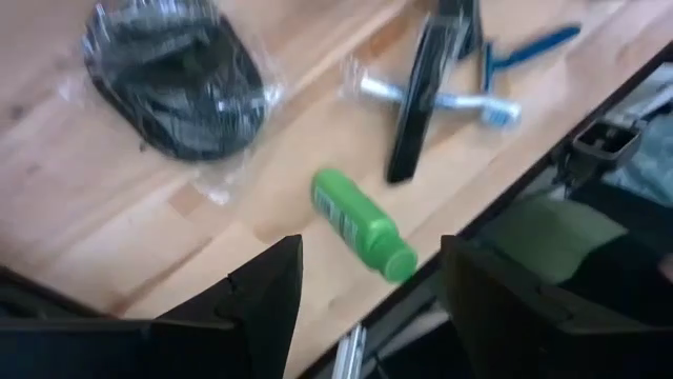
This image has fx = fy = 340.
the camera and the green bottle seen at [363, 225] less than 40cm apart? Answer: yes
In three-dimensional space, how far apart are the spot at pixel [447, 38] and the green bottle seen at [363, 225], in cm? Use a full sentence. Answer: The distance from the spot at pixel [447, 38] to the green bottle seen at [363, 225] is 13.9cm.
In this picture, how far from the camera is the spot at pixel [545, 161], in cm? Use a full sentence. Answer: In this image, the depth of the spot at pixel [545, 161] is roughly 37.6cm.
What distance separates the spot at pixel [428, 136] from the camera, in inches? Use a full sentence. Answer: Looking through the camera, the spot at pixel [428, 136] is about 11.4in away.
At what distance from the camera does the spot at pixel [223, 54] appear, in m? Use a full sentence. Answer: The spot at pixel [223, 54] appears at a camera distance of 0.188m.
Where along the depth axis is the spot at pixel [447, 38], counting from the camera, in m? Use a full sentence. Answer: The spot at pixel [447, 38] has a depth from the camera of 0.228m.
